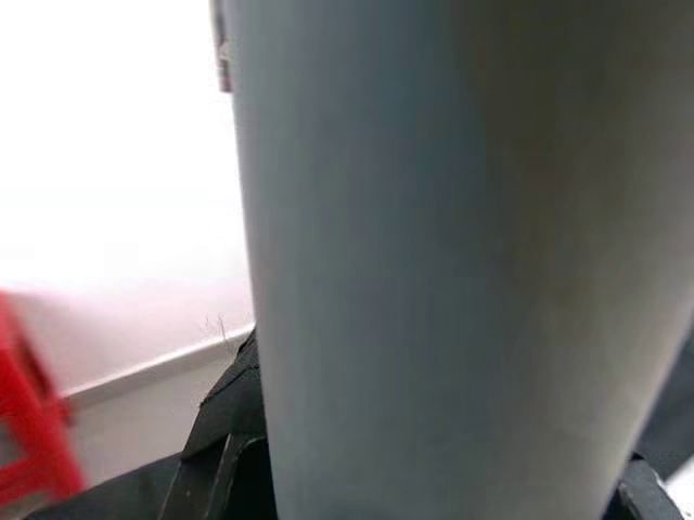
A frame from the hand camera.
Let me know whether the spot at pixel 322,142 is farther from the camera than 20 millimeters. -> Yes.
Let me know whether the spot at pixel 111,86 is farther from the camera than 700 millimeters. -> Yes.
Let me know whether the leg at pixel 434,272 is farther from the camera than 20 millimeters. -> Yes.
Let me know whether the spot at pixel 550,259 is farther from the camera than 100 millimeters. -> No.
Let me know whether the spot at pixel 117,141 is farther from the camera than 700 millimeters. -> Yes.
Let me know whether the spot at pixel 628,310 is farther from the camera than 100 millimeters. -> No.
